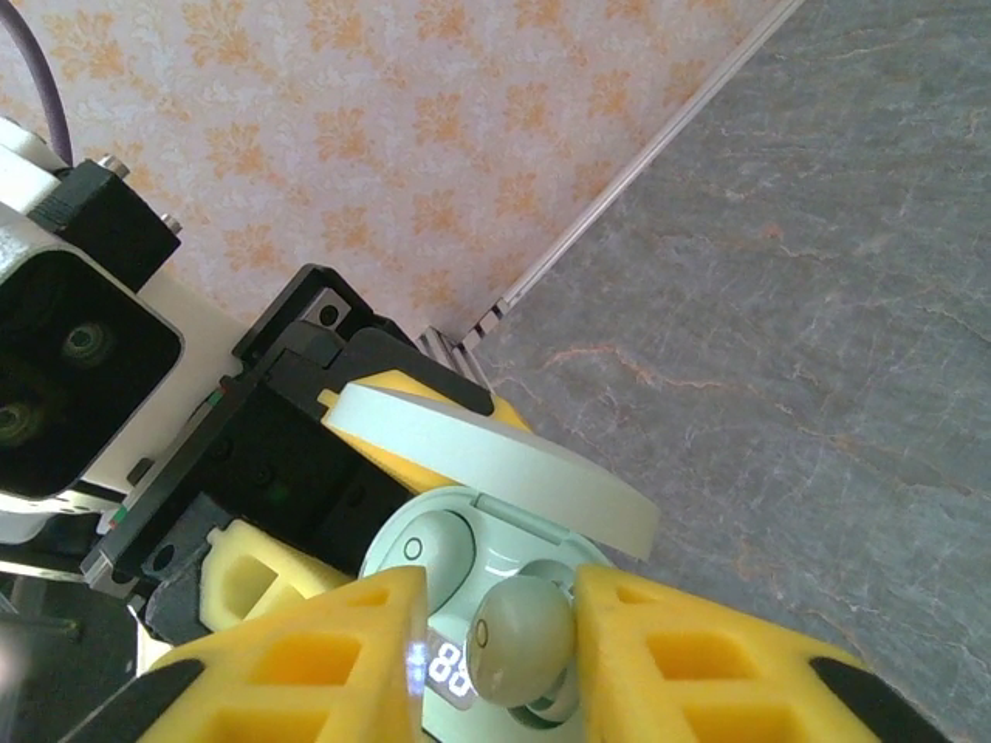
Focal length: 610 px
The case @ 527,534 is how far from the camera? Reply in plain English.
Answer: The scene depth at the case @ 527,534 is 0.107m.
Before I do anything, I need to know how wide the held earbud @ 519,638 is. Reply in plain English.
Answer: A gripper closing on the held earbud @ 519,638 needs an opening of about 0.016m.
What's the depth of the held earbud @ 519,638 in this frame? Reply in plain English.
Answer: From the lens, the held earbud @ 519,638 is about 0.086m away.
